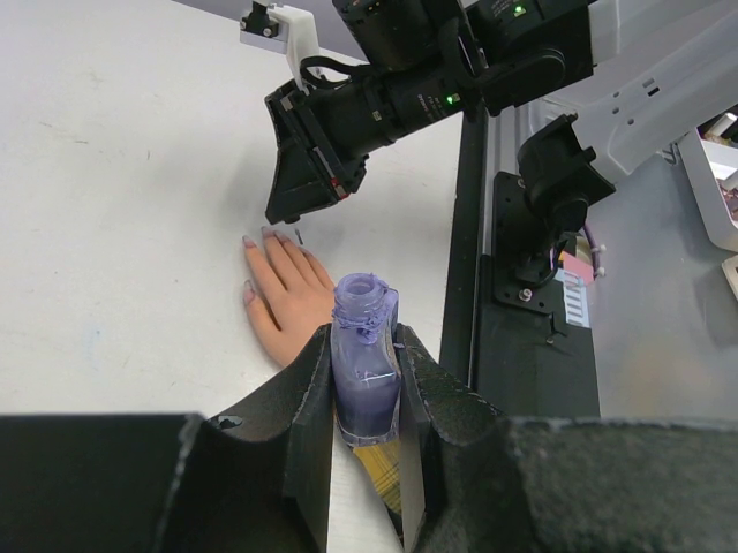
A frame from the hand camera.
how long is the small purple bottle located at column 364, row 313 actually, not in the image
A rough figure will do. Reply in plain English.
It measures roughly 5 centimetres.
